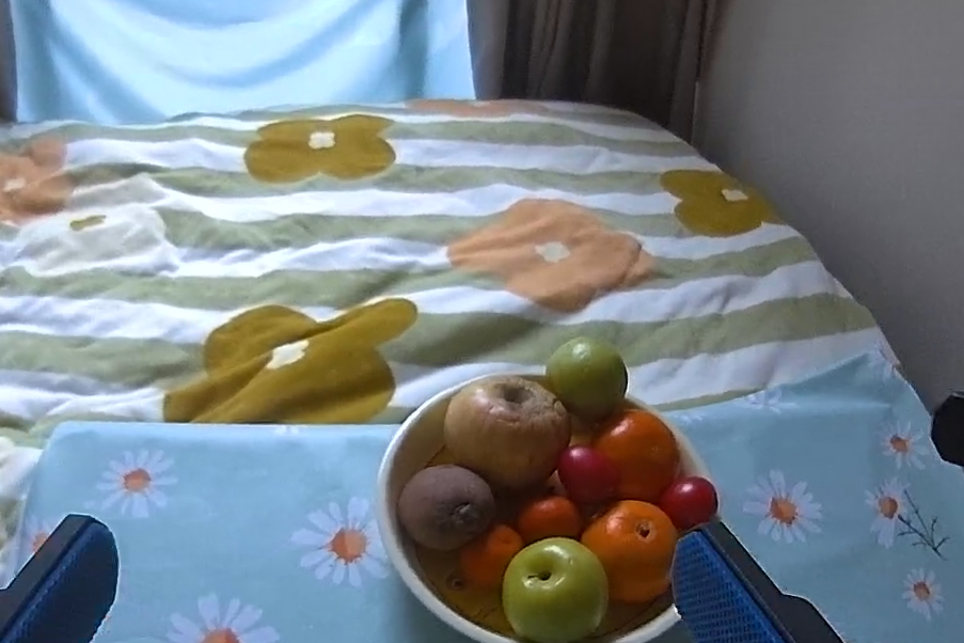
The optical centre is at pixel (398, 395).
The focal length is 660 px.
Determine the 3D coordinates of the kiwi in the camera frame, defined as x right, y forward, z up, and express them in m. -> (0.024, 0.326, -0.089)
